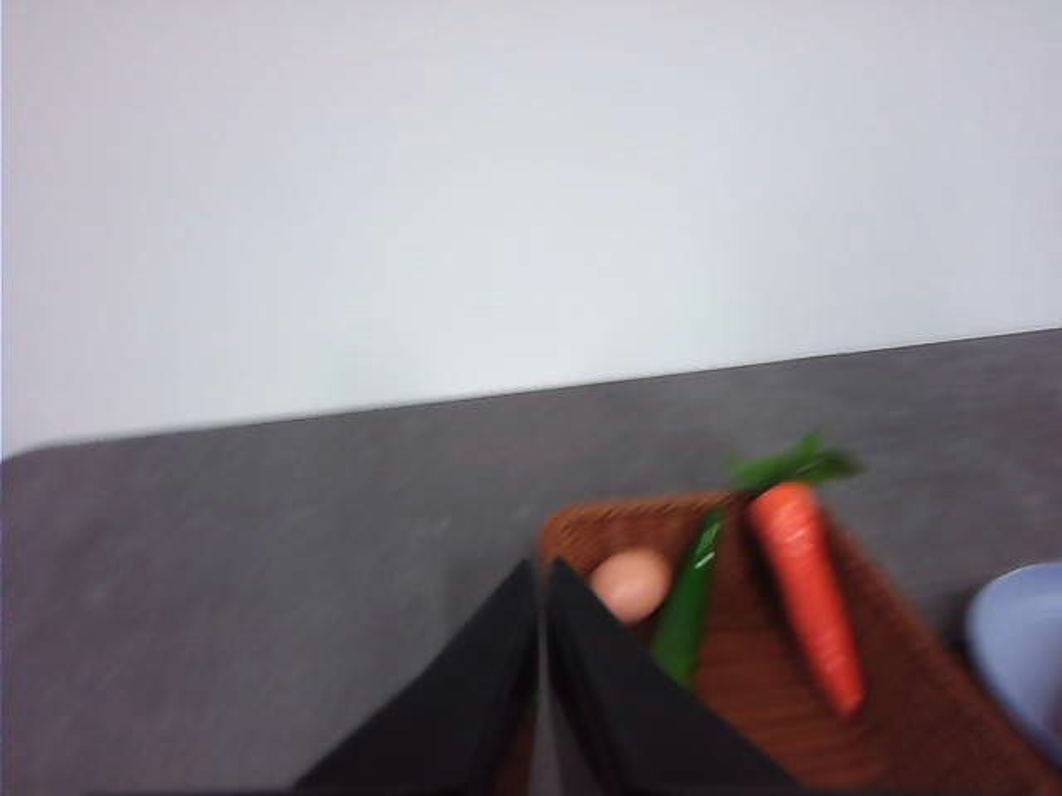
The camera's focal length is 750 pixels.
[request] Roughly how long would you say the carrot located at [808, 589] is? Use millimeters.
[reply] About 137mm, I think.
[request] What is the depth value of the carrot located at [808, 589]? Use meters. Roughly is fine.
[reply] Depth: 0.46m.
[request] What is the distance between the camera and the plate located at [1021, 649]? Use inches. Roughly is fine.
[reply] It's roughly 19in from the lens.
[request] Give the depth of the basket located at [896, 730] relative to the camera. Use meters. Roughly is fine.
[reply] Roughly 0.41m.
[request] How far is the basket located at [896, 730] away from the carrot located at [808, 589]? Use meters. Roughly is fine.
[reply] Somewhere around 0.09m.
